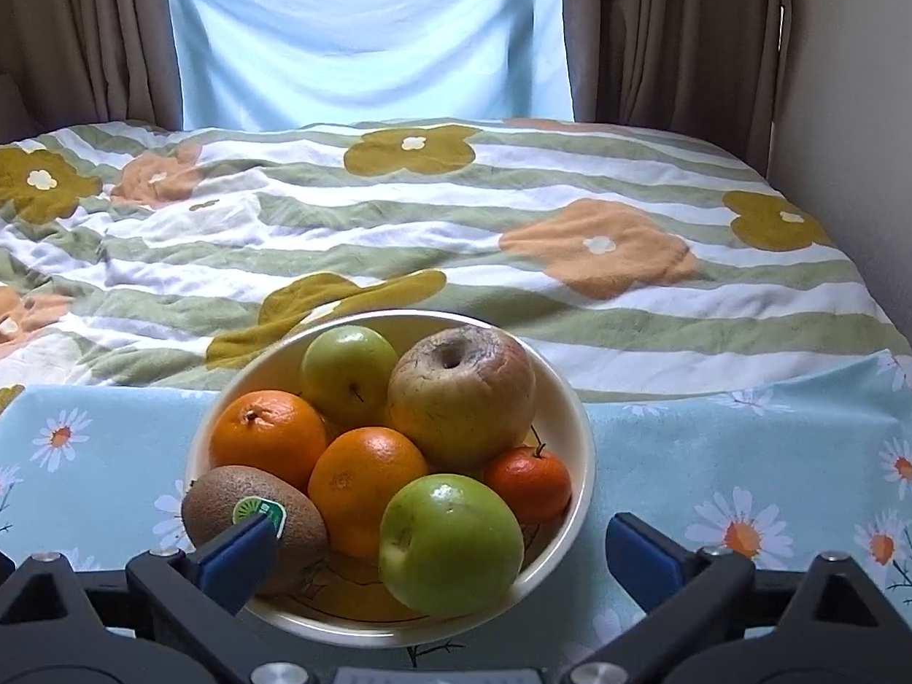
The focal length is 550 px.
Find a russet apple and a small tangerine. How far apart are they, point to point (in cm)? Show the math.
Russet apple: pixel (463, 395), depth ≈ 23.9 cm
Small tangerine: pixel (532, 484), depth ≈ 23.0 cm
Offset across the image ≈ 4.8 cm
Depth offset = 23.9 - 23.0 = 0.9 cm
Total distance = √(offset across the image² + depth offset²) = √(4.8² + 0.9²) = 4.9 cm
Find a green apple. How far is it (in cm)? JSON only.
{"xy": [449, 545], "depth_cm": 18.0}
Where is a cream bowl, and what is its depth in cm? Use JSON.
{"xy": [578, 409], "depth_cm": 26.7}
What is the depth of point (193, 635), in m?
0.064
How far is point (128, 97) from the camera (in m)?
1.242
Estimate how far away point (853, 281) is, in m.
0.630
